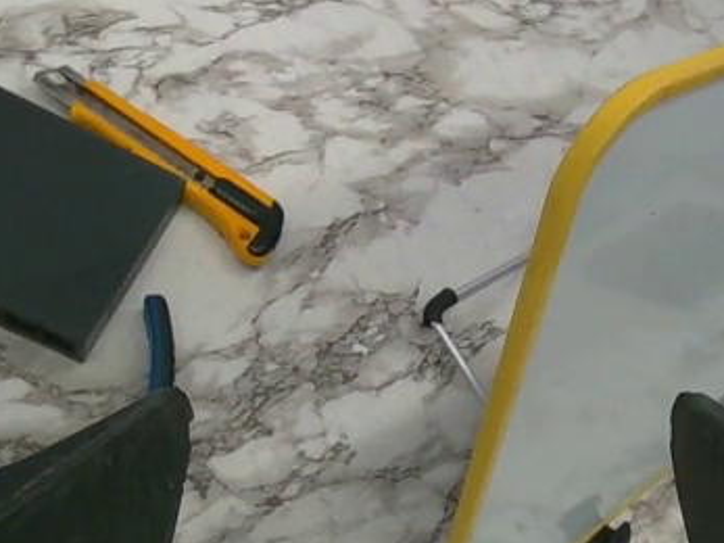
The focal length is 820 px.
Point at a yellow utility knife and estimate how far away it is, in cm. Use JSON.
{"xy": [234, 205], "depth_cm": 41.7}
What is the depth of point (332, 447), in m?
0.400
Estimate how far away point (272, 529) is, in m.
0.370
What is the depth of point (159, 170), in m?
0.399
